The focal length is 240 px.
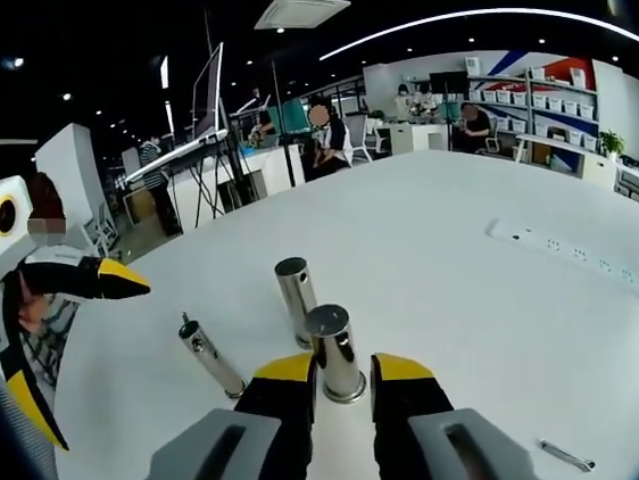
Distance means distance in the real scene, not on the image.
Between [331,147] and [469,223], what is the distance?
2.231 meters

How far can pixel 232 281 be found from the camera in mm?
255

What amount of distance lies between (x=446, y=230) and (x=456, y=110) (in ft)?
12.842

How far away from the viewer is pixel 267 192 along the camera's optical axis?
80.40 inches

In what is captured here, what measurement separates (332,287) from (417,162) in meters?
0.584

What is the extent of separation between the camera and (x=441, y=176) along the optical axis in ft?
1.592

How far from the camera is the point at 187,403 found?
0.122 meters

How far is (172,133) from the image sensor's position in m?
3.570

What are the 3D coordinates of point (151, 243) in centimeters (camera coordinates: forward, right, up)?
(283.5, -240.4, -3.1)

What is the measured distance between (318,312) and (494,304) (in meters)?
0.150

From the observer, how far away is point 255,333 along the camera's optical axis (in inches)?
7.07

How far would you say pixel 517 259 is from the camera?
0.189m

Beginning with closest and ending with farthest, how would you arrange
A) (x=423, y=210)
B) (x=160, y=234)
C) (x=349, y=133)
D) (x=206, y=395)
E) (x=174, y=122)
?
(x=206, y=395) → (x=423, y=210) → (x=349, y=133) → (x=160, y=234) → (x=174, y=122)

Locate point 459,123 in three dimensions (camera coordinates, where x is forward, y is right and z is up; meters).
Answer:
(3.049, 2.213, 1.904)

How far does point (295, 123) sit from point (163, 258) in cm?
154.5

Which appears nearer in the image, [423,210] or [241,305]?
[241,305]

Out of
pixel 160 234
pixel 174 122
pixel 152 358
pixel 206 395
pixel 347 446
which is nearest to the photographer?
pixel 347 446

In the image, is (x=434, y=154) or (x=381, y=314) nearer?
(x=381, y=314)

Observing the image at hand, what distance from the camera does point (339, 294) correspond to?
20.8 cm

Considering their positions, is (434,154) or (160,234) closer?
(434,154)

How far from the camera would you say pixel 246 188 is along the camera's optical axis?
76.8cm

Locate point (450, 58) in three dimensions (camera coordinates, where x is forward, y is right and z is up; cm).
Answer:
(358.0, 281.6, 408.5)
